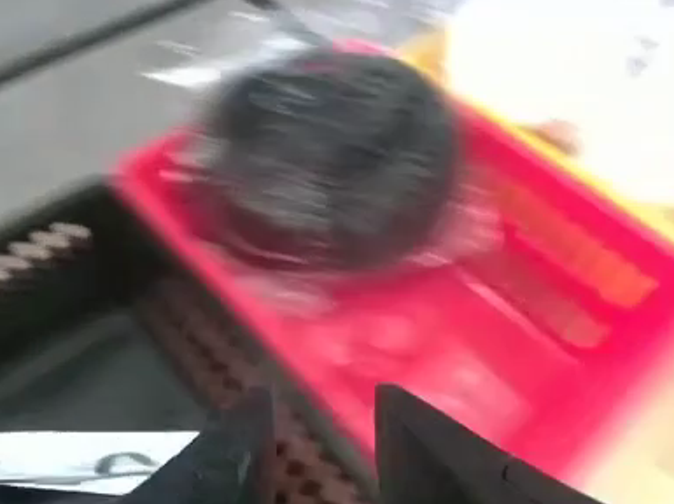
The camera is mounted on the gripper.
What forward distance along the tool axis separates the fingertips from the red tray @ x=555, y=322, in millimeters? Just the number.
97
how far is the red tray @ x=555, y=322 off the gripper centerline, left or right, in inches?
right 3.6
